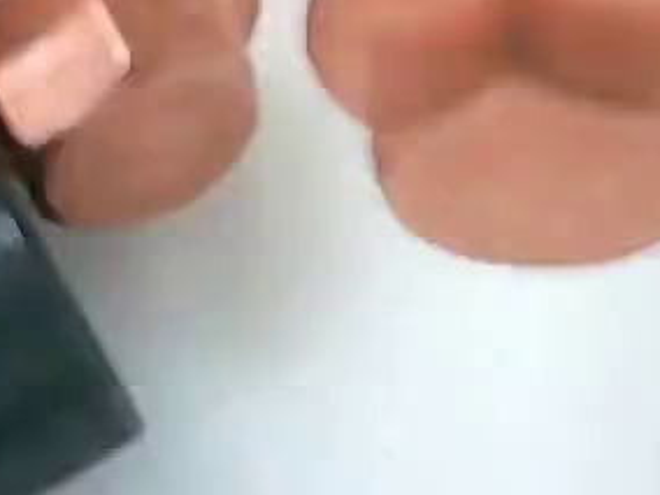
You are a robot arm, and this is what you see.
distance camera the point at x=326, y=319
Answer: Roughly 7.0 in from the viewpoint.
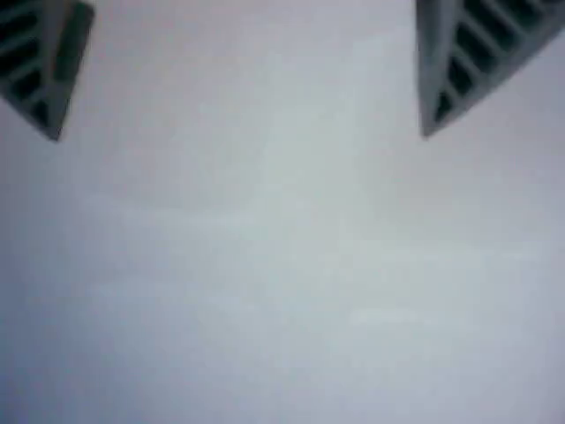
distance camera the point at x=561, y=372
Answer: Roughly 7.3 in from the viewpoint.
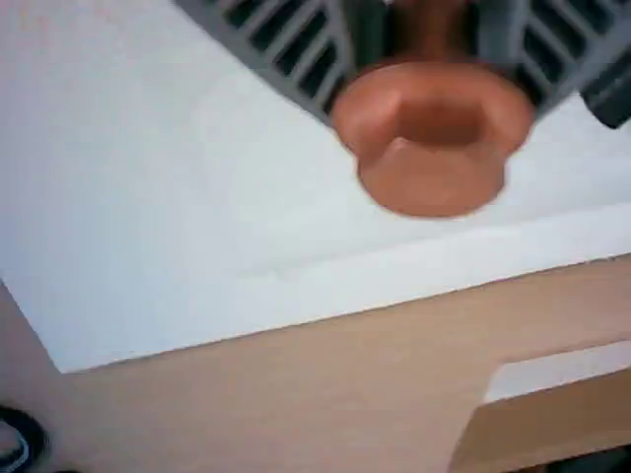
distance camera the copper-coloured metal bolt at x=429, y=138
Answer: Roughly 2.6 in from the viewpoint.
